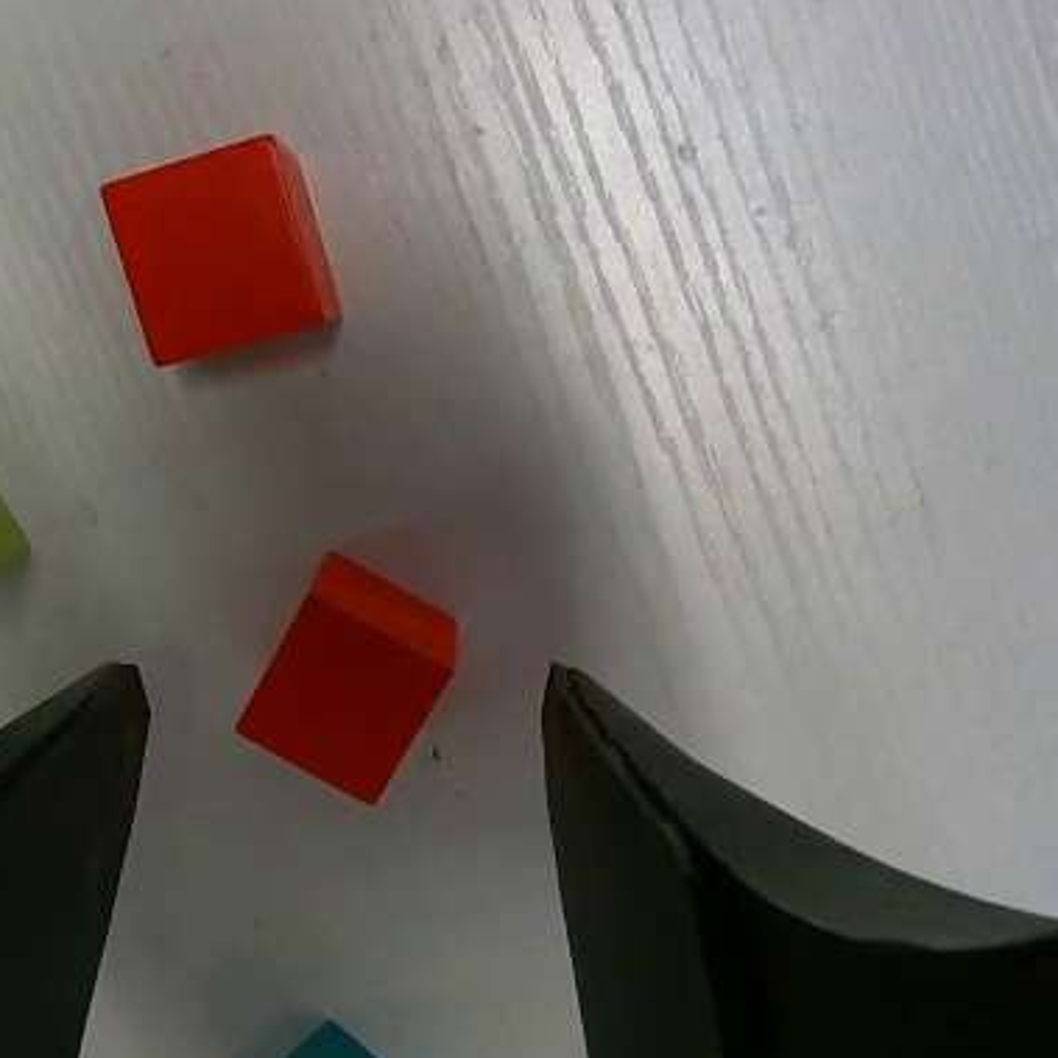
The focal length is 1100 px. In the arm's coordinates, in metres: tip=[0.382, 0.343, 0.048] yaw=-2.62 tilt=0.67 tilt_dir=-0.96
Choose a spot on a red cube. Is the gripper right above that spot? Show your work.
Red cube: at (347, 693)
Going straight down, the gripper lands at: (349, 672)
Gap right in the image ~ -0.001 m
Gap up in the image ~ -0.003 m
Image right, in the arm's axes = (cos(yaw), sin(yaw)) = (cos(-2.62), sin(-2.62)) = (-0.867, -0.498)
Image up, in the arm's axes = (-sin(yaw), cos(yaw)) = (0.498, -0.867)
Move = gap right * image right + gap up * image up = -0.001 * (-0.867, -0.498) + (-0.003) * (0.498, -0.867) = (-0.001, 0.003) m
Goal = tip + move = (0.382, 0.343) + (-0.001, 0.003) = (0.381, 0.346) m
Distance to move = sqrt((-0.001)**2 + 0.003**2) = 0.003 m
Lined up (within 0.02 m)? 0.003 < 0.02, so yes
